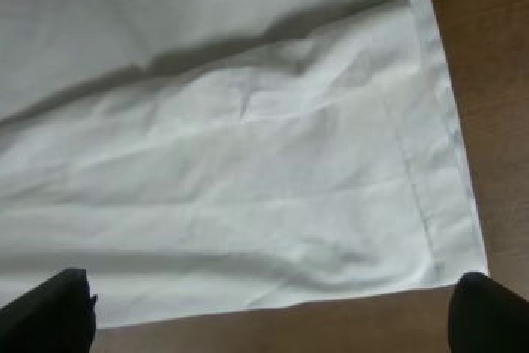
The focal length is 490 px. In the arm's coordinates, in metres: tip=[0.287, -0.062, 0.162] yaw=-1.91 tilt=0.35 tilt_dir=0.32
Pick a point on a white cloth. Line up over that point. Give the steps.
White cloth: at (250, 183)
Spot straight below the gripper: (344, 135)
Error right in the image ≈ -0.051 m
Error up in the image ≈ -0.030 m
Image right, in the arm's axes = (cos(yaw), sin(yaw)) = (cos(-1.91), sin(-1.91)) = (-0.333, -0.943)
Image up, in the arm's axes = (-sin(yaw), cos(yaw)) = (0.943, -0.333)
Move = error right · image right + error up · image up = -0.051 · (-0.333, -0.943) + (-0.030) · (0.943, -0.333) = (-0.011, 0.058) m
New position = tip + move = (0.287, -0.062) + (-0.011, 0.058) = (0.276, -0.004) m
Distance to move = √((-0.011)² + 0.058²) = 0.059 m
Lined up to begin with (within 0.02 m)? 0.059 ≥ 0.02, so no
